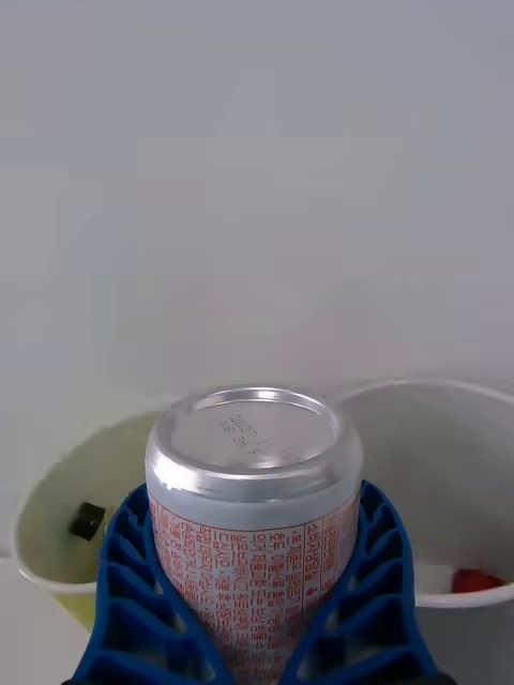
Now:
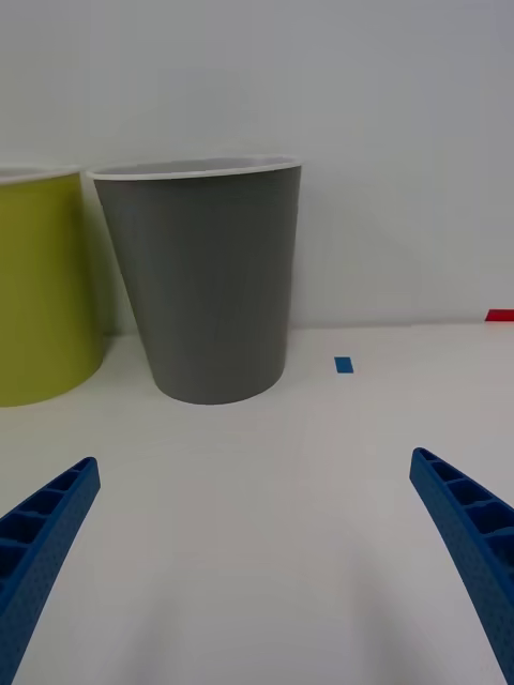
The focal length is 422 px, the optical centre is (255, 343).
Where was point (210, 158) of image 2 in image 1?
[393, 384]
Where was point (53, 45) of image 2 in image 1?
[196, 293]
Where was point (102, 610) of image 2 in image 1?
out of view
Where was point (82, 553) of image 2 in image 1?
out of view
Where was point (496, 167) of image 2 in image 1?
out of view
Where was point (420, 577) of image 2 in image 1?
out of view
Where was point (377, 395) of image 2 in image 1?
out of view
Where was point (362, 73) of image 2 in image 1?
out of view
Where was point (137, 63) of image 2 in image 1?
[297, 297]
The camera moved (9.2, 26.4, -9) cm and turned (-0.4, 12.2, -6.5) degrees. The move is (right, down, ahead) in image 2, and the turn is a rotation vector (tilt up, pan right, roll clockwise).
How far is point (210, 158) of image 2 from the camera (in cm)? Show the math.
In image 1: (393, 384)
Lens distortion: small
With the camera's turn undone = (393, 384) rotated by (0.4, -12.2, 6.5) degrees = (294, 389)
Disparity in y = 389 − 158 = 231 px
Pixels from centre = 389 − 343 = 46 px
Depth = (focal length × move down − pixels from centre × move ahead) / disparity = (422 × 26.4 − 46 × (-9)) / 231 = (11140.8 − (-414)) / 231 = 11554.8 / 231 = 50.0 cm
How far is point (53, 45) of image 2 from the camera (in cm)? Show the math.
In image 1: (196, 293)
Lens distortion: small
With the camera's turn undone = (196, 293) rotated by (0.4, -12.2, 6.5) degrees = (107, 275)
Disparity in y = 275 − 45 = 230 px
Pixels from centre = 275 − 343 = -68 px
Depth = (focal length × move down − pixels from centre × move ahead) / disparity = (422 × 26.4 − (-68) × (-9)) / 230 = (11140.8 − 612) / 230 = 10528.8 / 230 = 45.8 cm
